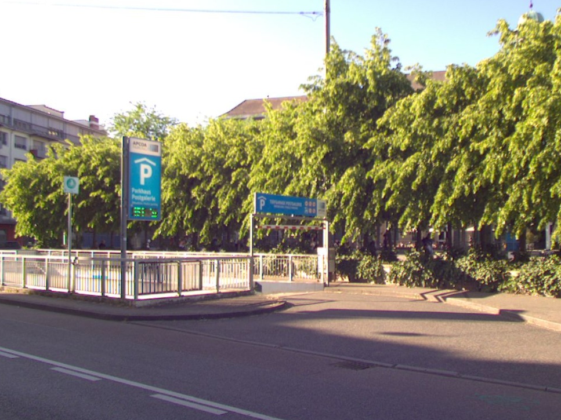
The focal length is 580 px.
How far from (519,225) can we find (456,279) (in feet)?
9.60

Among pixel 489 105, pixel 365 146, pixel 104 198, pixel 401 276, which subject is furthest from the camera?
pixel 104 198

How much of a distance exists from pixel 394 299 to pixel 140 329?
318 inches

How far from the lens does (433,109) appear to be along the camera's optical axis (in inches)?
685

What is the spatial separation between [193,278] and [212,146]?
14.2 metres

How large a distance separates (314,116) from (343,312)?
37.5 ft

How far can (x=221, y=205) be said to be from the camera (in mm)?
26973

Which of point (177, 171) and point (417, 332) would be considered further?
point (177, 171)

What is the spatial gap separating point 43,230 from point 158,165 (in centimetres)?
2333

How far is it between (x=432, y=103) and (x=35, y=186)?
26.0 metres

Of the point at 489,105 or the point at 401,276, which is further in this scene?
the point at 401,276

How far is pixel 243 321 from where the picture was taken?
11786 millimetres

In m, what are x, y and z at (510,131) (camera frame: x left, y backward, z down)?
(-6.11, -15.55, -2.02)

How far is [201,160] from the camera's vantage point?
89.8 feet

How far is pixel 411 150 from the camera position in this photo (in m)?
18.3

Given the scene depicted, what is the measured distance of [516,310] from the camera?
39.9ft

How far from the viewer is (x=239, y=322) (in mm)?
11638

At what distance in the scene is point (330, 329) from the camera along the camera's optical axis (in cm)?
1067

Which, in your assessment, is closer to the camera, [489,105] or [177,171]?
[489,105]

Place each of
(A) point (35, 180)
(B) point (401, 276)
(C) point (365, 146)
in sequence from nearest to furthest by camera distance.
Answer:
(B) point (401, 276), (C) point (365, 146), (A) point (35, 180)

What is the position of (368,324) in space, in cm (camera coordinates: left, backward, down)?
(-171, -1117, 215)

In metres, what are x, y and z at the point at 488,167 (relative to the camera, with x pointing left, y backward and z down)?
(-5.46, -15.31, -1.08)

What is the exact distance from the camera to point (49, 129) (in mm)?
77481
